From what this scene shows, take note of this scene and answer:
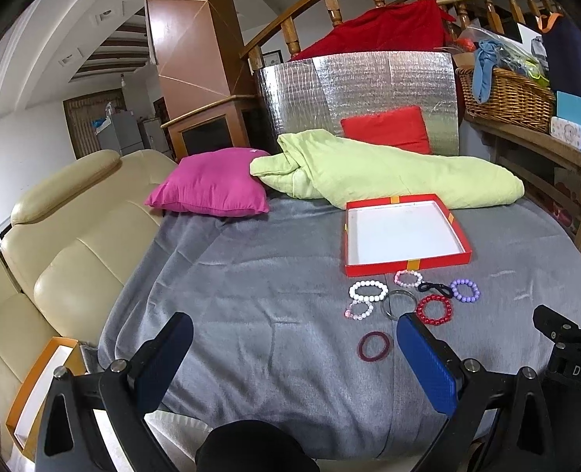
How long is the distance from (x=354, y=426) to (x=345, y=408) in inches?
1.17

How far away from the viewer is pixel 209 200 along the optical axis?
0.708m

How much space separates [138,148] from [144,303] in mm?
4305

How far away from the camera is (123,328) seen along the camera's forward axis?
1.437ft

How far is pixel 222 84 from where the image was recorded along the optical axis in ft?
2.986

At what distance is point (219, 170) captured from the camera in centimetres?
74.4

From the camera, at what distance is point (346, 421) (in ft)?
0.788

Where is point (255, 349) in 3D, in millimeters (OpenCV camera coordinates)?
(-58, 186, 360)

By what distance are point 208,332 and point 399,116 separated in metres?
1.155

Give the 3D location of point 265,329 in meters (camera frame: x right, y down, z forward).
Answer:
(-0.044, 0.160, 0.390)

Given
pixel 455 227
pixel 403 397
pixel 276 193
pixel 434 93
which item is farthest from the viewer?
pixel 434 93

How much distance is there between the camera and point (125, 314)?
484mm

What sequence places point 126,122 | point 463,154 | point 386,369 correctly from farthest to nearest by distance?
point 126,122 → point 463,154 → point 386,369

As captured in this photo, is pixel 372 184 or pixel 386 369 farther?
pixel 372 184

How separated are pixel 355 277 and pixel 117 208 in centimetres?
76.6

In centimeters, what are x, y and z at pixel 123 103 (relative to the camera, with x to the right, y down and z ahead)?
(-340.9, -274.4, 345.6)

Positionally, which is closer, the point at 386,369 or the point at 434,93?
the point at 386,369

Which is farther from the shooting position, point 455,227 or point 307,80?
point 307,80

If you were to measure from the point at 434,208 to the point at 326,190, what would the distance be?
308mm

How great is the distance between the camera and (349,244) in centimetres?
54.4

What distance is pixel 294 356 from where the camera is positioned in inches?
13.25

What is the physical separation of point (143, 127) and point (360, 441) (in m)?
4.978

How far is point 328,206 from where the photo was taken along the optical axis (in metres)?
0.722
